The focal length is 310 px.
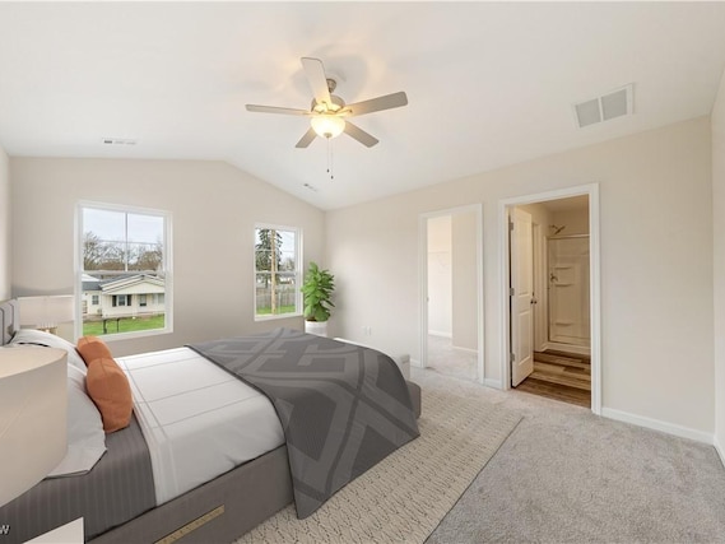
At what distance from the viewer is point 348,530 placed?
1608 millimetres

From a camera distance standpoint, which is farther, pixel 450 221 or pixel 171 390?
pixel 450 221

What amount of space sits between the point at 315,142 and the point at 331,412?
286cm

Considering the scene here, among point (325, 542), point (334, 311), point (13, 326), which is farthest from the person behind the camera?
point (334, 311)

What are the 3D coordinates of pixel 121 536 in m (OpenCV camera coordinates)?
(-0.95, 1.04, 1.18)

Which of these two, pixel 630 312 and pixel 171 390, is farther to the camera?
pixel 630 312

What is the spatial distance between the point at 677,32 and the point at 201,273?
4.75 m

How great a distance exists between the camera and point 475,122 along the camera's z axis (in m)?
2.87

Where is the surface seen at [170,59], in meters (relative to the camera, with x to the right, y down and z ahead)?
(-1.28, -1.41, 1.99)

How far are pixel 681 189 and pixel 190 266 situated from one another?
198 inches

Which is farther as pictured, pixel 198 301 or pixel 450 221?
pixel 450 221

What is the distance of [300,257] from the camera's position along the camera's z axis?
535 cm

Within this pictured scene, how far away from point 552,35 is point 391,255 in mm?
3048

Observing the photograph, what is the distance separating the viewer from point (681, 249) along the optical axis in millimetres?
2630

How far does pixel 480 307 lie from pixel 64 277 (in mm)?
4616

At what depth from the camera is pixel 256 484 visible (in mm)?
1580

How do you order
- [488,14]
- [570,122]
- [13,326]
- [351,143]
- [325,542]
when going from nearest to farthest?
[325,542] → [488,14] → [13,326] → [570,122] → [351,143]

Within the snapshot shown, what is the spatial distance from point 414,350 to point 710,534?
2.96 m

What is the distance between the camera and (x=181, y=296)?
154 inches

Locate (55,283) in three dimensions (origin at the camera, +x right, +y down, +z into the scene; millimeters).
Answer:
(-3219, 118, 3083)

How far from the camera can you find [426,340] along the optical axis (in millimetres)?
4387

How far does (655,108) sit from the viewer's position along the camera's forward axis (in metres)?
2.51

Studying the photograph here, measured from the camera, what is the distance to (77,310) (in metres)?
3.24
